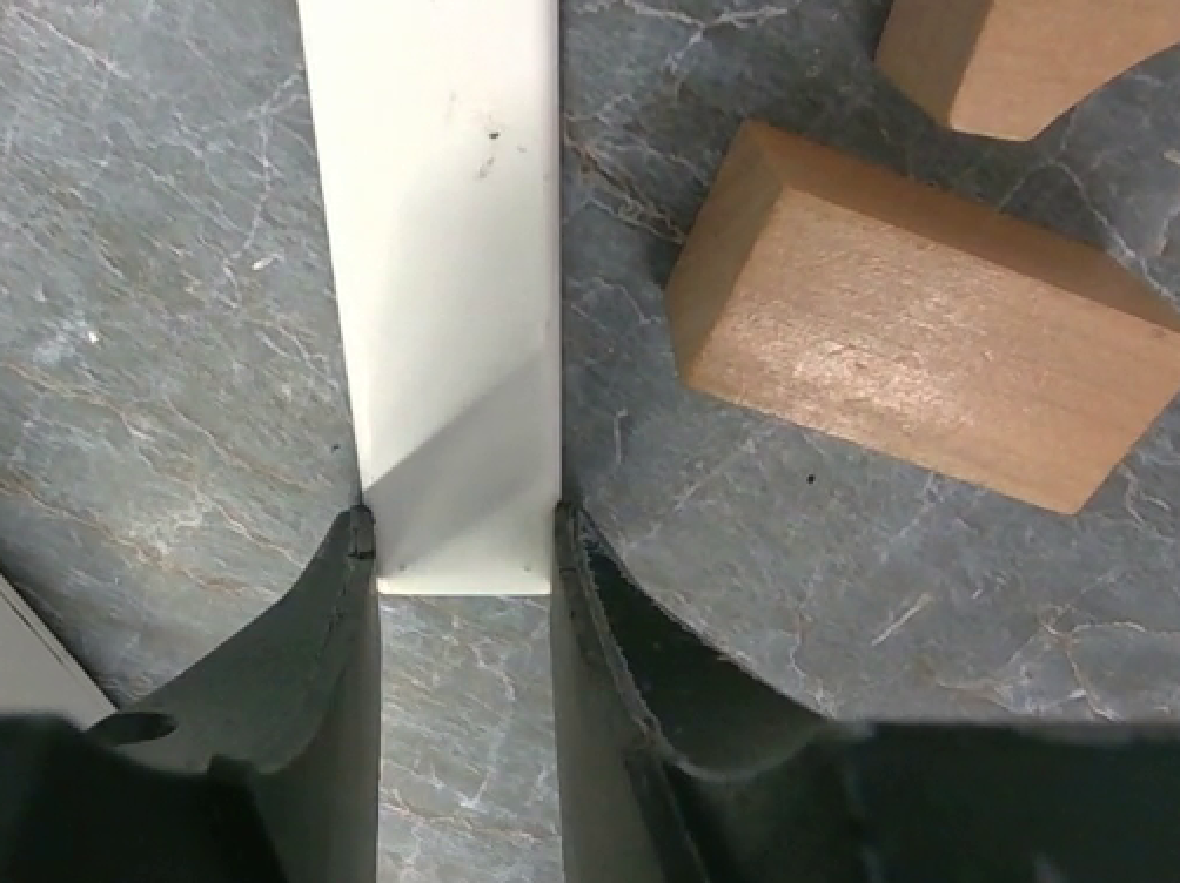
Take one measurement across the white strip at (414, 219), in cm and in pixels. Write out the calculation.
True size: about 2.8 cm
Edge pixels: (326, 220), (557, 218)
Size in the image = sqrt((557 - 326)^2 + (220 - 218)^2) = 231 px
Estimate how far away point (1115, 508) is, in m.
0.145
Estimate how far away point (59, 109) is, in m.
0.123
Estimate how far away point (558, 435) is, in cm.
14.1
